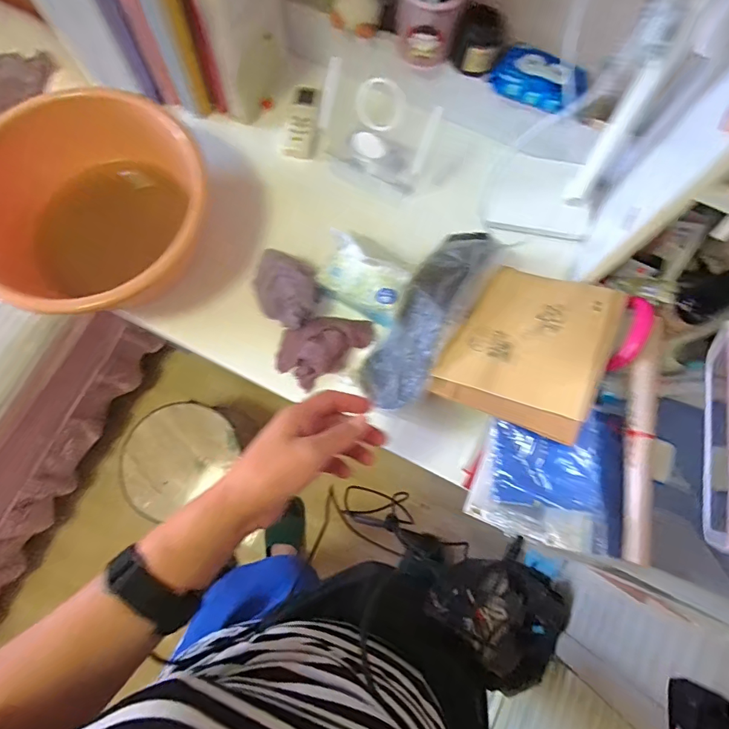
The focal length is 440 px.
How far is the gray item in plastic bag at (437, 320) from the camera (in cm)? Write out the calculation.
Edges: (477, 232), (376, 408)
Real span parallel to the image plane ≈ 27.8 cm
Span in the image = √((477 - 376)² + (408 - 232)²) = 203 px
Depth = focal length × real span / span in the image = 440 × 27.8 / 203 = 60.3 cm
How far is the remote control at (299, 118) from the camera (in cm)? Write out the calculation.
Edges: (308, 86), (296, 158)
Real span parallel to the image plane ≈ 11.8 cm
Span in the image = √((308 - 296)² + (158 - 86)²) = 73 px
Depth = focal length × real span / span in the image = 440 × 11.8 / 73 = 71.1 cm
